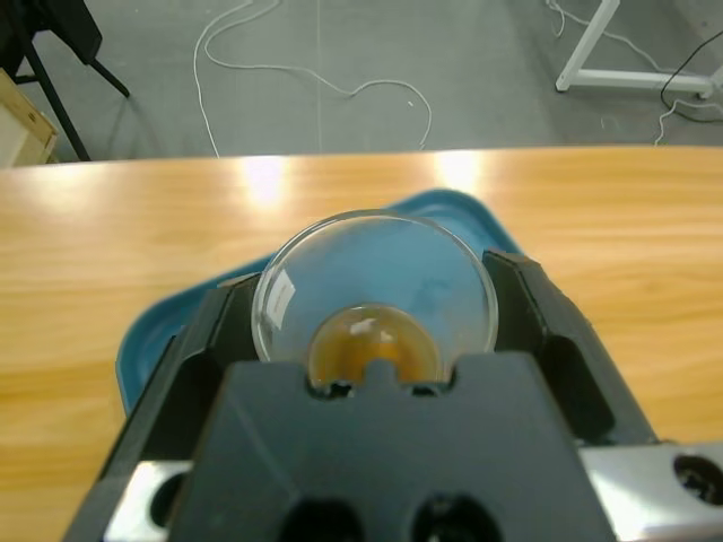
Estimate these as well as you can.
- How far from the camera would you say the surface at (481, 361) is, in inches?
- Close to 2.3 in.
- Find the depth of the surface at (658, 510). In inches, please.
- 1.6 in from the camera.
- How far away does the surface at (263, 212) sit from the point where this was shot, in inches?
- Close to 9.2 in.
